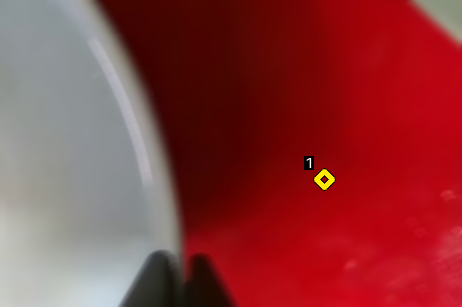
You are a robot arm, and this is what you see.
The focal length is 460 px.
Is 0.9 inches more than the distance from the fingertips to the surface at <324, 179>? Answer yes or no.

No.

